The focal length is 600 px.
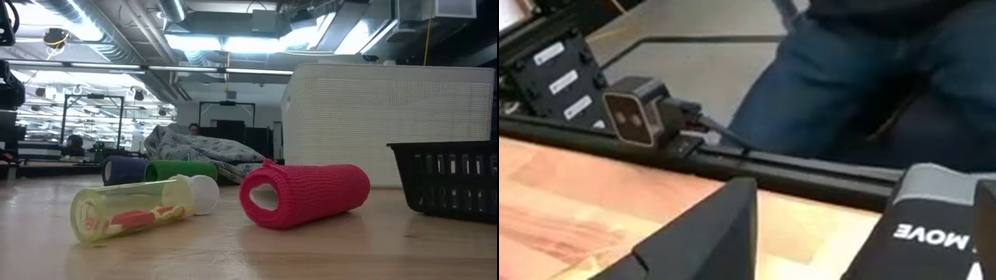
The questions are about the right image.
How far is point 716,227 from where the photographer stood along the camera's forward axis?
0.085 m

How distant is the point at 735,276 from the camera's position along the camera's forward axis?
8.8 cm

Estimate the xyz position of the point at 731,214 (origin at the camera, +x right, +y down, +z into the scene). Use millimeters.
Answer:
(-2, 11, 90)

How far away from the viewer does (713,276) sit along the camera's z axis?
0.077 meters

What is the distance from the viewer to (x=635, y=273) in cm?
7.2

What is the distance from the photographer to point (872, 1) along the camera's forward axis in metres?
0.713

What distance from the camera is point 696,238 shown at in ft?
0.269

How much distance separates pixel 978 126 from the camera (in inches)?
25.91

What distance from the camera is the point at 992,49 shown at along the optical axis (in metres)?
0.653

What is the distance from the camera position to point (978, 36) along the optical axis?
667mm
